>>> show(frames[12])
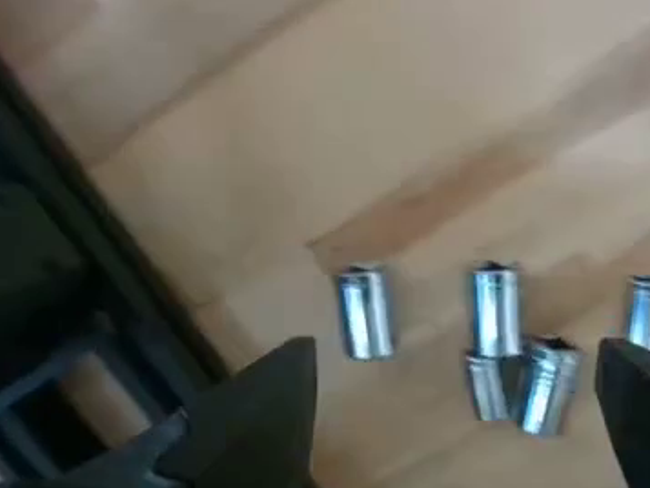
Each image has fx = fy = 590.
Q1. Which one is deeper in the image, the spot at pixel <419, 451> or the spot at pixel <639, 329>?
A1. the spot at pixel <419, 451>

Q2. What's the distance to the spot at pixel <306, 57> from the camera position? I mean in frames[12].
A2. 168 mm

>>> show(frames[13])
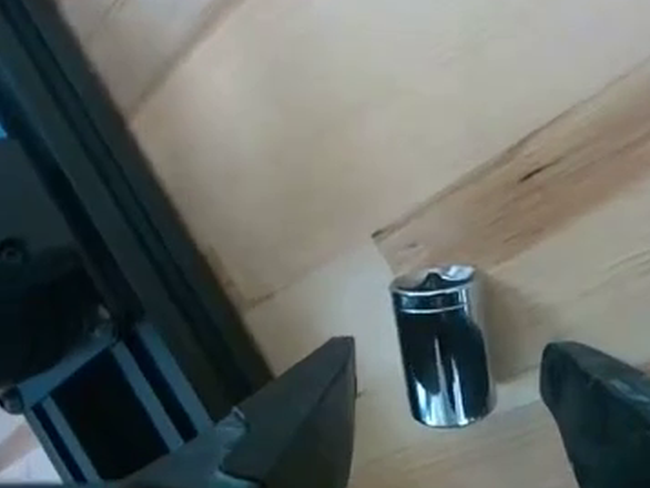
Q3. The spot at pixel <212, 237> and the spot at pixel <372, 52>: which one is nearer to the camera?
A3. the spot at pixel <372, 52>

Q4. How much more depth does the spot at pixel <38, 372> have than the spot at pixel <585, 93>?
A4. 53 mm

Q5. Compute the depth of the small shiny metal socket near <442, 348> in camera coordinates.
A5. 99 mm

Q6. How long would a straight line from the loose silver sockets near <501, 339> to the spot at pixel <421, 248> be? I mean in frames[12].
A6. 36 mm

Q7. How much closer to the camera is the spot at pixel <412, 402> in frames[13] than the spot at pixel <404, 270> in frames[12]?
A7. 70 mm

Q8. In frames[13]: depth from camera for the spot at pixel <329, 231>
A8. 119 mm

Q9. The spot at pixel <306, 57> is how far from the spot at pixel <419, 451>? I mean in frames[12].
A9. 126 mm

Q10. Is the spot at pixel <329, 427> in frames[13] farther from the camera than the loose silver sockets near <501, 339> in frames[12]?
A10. no

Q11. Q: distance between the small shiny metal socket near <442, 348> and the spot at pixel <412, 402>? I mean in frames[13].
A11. 14 mm

